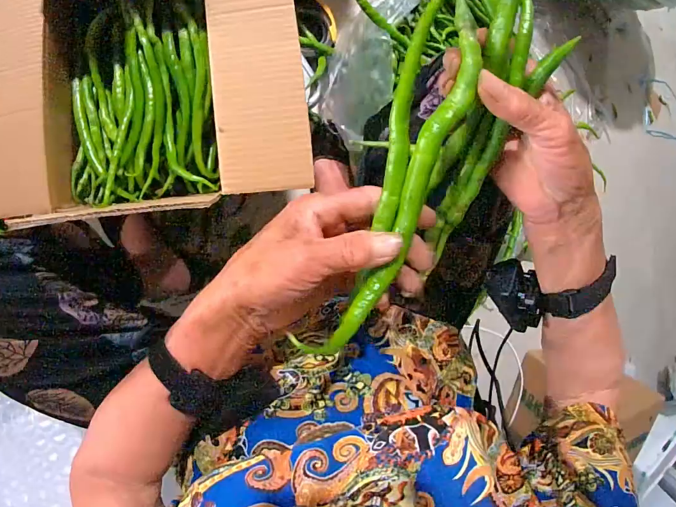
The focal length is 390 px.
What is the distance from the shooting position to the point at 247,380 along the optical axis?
1.048ft

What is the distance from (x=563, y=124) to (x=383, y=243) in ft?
0.441

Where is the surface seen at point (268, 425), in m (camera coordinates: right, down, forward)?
(-0.049, 0.139, 0.290)

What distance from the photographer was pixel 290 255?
23.2 cm

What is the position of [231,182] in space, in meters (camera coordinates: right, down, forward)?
(-0.098, -0.066, 0.348)

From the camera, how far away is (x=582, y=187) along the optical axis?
0.215m

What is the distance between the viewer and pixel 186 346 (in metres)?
0.243

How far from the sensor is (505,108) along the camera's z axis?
0.202m

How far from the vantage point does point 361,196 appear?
0.250 meters

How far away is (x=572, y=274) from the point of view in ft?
0.837

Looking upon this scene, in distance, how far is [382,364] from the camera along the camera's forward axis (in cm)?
33.4

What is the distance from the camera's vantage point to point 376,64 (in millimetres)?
521

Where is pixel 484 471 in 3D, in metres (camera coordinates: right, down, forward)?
(0.102, 0.138, 0.212)
